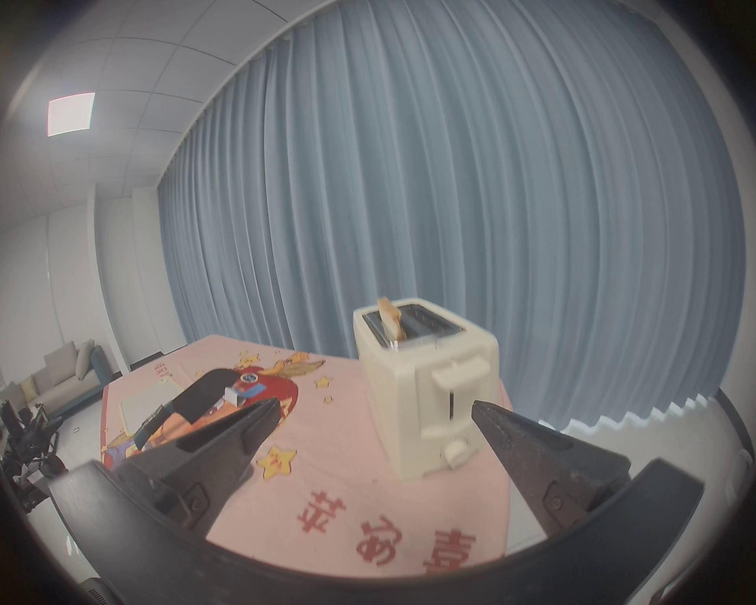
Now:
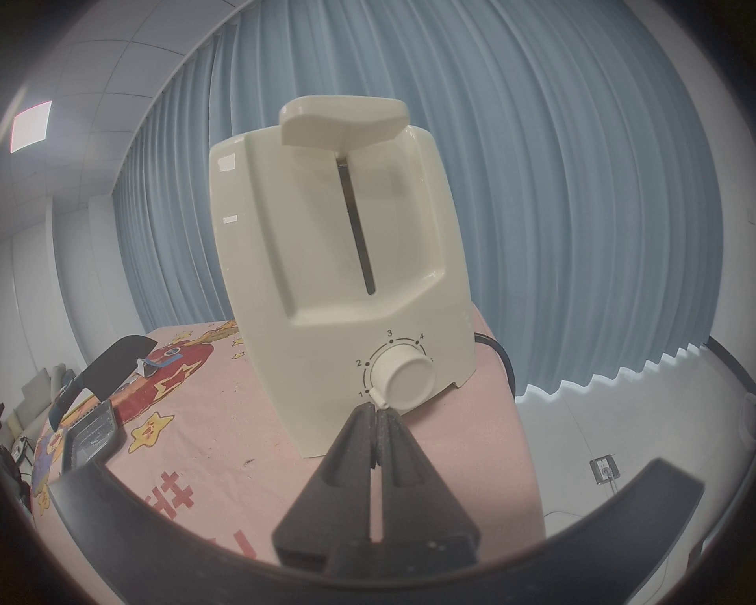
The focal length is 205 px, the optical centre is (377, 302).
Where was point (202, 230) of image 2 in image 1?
[252, 244]
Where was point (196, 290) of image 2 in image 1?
[240, 295]
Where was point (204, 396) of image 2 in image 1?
[317, 435]
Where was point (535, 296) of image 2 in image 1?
[555, 345]
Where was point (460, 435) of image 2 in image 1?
[480, 471]
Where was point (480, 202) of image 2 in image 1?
[518, 258]
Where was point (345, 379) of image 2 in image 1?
[440, 449]
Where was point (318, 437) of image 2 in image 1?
[420, 470]
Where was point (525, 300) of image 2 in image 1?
[547, 347]
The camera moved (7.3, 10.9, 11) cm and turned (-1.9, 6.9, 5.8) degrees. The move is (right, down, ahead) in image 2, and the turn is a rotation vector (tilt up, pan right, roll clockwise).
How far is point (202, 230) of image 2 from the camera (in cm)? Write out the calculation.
Same point in image 1: (252, 244)
Lens distortion: too large to triangulate
Depth by eye ≈ 98.1 cm
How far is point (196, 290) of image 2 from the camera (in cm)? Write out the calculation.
Same point in image 1: (240, 295)
Lens distortion: too large to triangulate
Depth by eye ≈ 121.8 cm
